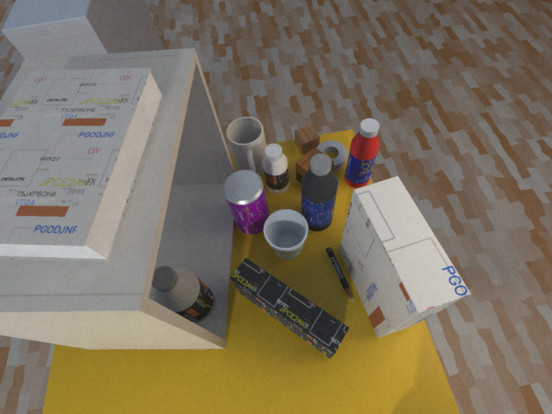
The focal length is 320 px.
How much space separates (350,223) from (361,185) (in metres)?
0.191

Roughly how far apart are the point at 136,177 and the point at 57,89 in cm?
12.7

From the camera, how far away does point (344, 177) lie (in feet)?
2.109

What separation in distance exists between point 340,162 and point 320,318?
325 millimetres

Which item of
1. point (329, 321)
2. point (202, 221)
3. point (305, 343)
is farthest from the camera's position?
point (202, 221)

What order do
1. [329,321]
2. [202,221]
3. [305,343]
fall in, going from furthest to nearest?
[202,221]
[305,343]
[329,321]

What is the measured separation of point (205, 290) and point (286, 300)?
0.125m

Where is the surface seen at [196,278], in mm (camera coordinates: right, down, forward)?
(-110, 99, 444)

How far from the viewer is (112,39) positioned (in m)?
1.283

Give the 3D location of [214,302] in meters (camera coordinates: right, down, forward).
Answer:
(-0.100, 0.157, 0.528)

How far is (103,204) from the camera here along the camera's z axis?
25.9 centimetres

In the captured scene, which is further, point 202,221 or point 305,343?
point 202,221

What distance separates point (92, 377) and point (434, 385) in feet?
1.690

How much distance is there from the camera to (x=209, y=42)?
2366mm

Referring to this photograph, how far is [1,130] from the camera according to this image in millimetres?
299

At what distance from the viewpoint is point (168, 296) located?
1.356ft

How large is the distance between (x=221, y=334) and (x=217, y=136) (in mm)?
317

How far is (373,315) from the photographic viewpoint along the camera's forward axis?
0.482 m

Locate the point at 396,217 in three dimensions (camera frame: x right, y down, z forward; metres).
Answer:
(0.141, 0.012, 0.371)

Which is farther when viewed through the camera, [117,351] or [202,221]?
[202,221]

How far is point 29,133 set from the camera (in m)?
0.295

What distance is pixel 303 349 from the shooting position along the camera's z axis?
499 millimetres
